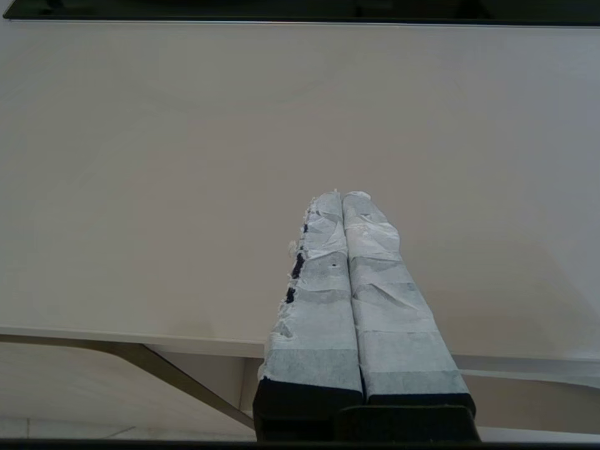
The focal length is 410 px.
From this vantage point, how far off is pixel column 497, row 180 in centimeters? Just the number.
26.3
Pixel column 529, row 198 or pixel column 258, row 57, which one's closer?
pixel column 529, row 198
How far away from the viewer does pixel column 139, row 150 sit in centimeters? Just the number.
29.1
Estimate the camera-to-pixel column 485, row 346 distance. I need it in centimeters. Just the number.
20.9
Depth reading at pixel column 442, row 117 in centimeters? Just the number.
29.5
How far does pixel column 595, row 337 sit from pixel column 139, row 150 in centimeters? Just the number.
30.4
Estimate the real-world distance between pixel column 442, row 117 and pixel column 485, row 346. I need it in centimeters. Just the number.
16.6
